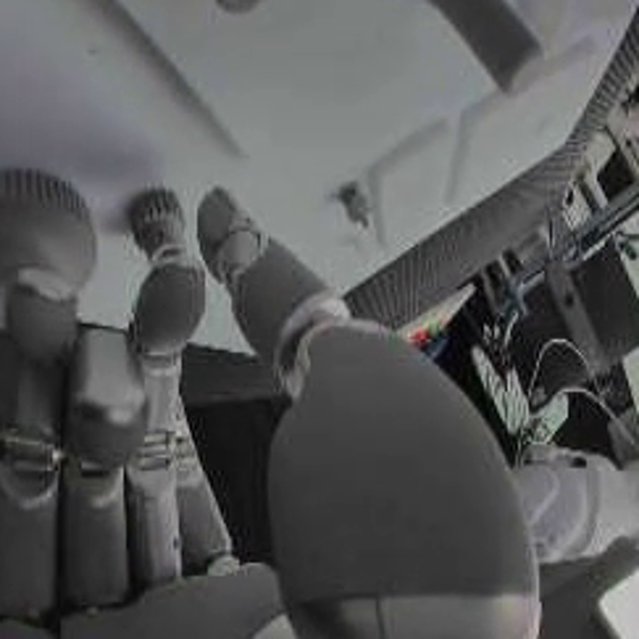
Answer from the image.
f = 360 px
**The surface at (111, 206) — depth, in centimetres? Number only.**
11.3

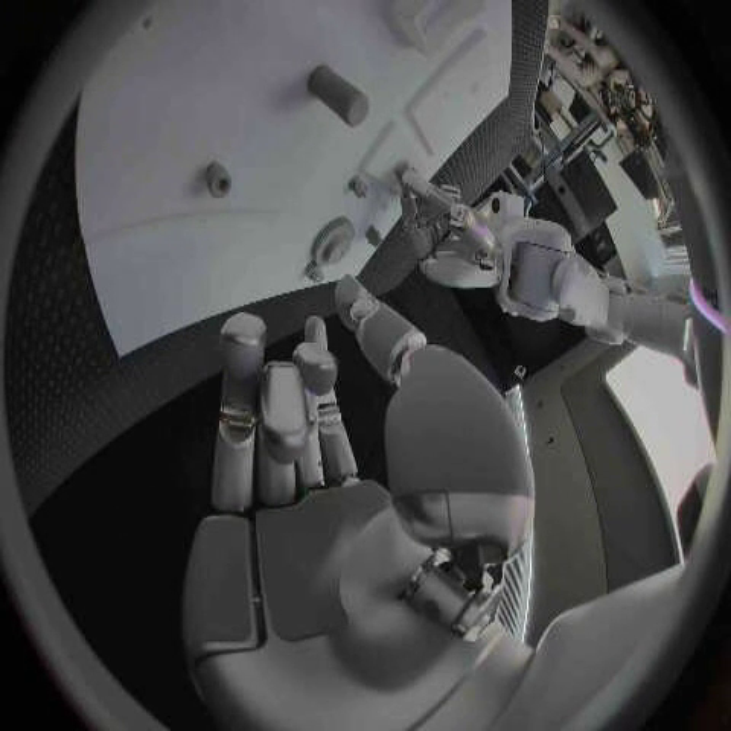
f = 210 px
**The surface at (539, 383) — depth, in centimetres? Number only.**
212.6

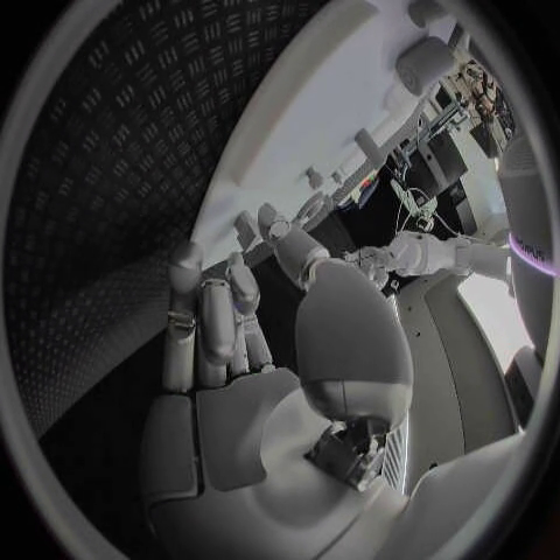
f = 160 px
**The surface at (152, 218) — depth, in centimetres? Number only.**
7.1

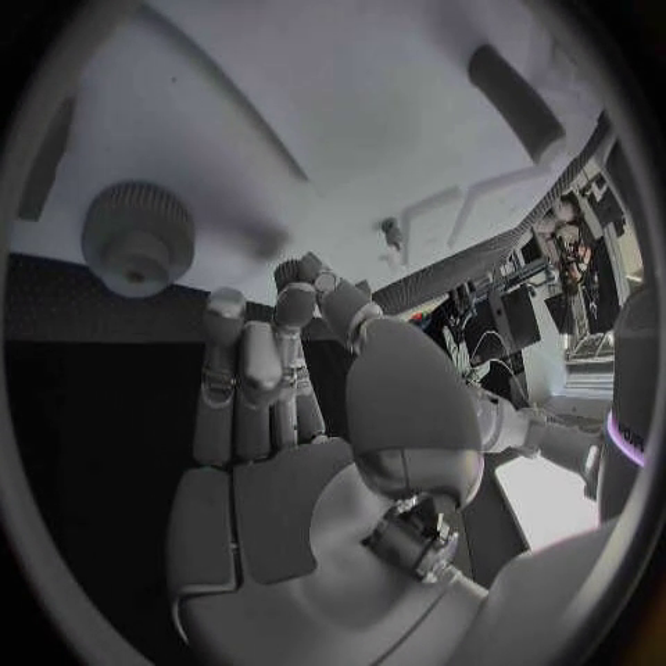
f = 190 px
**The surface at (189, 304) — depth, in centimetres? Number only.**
14.4

